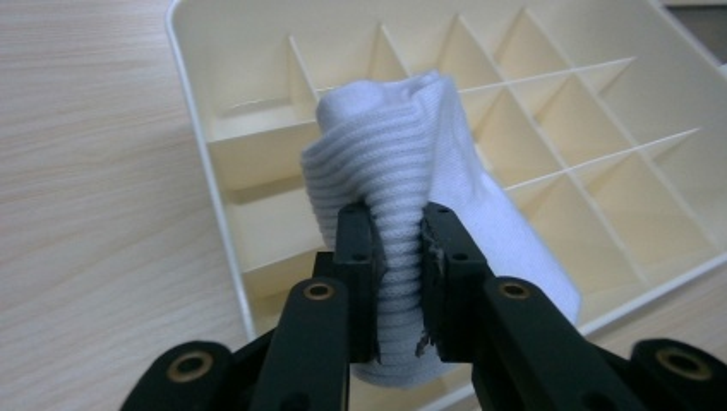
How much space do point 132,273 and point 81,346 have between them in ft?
0.121

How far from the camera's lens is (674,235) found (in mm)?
220

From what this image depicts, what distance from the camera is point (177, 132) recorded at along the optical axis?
0.222 m

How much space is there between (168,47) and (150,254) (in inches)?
5.81

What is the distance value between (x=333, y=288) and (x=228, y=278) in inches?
5.53

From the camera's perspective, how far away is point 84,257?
0.182 m

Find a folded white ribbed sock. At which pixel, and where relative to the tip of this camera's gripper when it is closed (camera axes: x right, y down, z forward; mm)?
(412, 213), offset (3, -6, -16)

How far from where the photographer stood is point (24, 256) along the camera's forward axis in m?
0.178

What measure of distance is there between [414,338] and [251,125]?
0.185m

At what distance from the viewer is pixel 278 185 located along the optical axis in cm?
22.1

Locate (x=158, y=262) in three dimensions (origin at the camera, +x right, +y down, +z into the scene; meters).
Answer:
(-0.104, 0.029, 0.188)

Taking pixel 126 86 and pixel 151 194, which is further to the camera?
pixel 126 86

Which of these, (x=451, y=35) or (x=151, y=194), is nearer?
(x=151, y=194)

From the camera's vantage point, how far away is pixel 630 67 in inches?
10.28

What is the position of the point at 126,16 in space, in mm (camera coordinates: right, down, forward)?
(-163, -131, 254)

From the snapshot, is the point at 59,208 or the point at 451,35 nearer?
the point at 59,208

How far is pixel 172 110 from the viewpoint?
0.228 m

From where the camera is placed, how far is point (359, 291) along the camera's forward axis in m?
0.075
